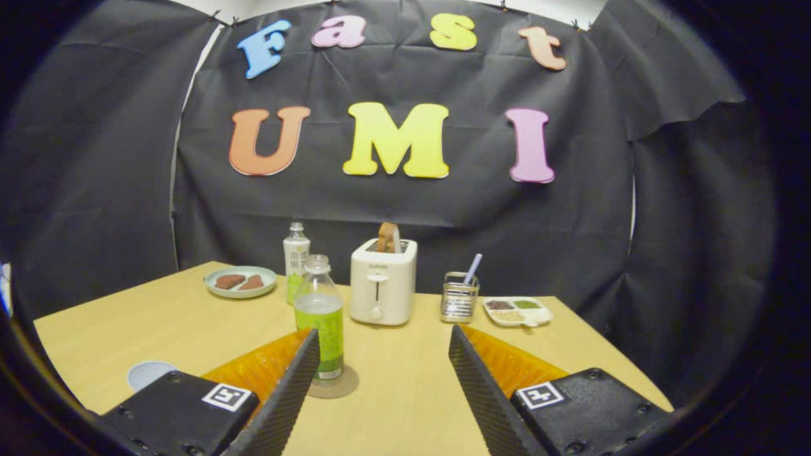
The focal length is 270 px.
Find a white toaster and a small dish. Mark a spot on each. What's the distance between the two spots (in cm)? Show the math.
White toaster: at (380, 270), depth ~ 51.1 cm
Small dish: at (512, 312), depth ~ 52.4 cm
Offset across the image ~ 32.2 cm
Depth offset = 52.4 - 51.1 = 1.3 cm
Straight-line distance = sqrt(offset across the image**2 + depth offset**2) = sqrt(32.2**2 + 1.3**2) = 32.2 cm
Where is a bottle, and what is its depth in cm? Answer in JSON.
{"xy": [317, 301], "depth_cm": 28.8}
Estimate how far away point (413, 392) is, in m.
0.30
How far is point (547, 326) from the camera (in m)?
0.47
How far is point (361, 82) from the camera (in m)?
0.77
